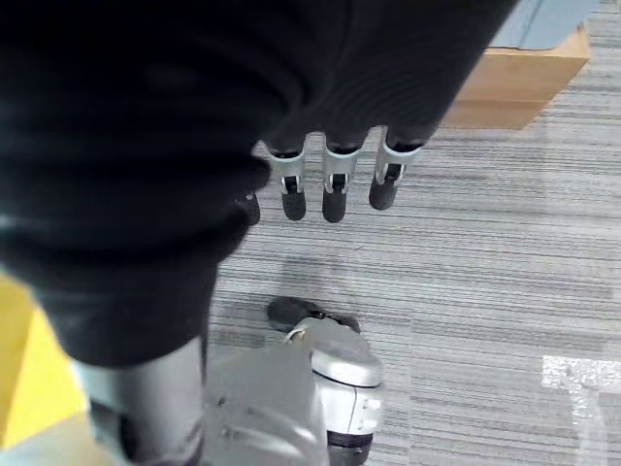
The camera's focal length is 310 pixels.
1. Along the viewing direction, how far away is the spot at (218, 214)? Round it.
7 centimeters
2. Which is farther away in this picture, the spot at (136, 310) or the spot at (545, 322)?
The spot at (545, 322)
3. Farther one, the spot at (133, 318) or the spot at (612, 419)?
The spot at (612, 419)
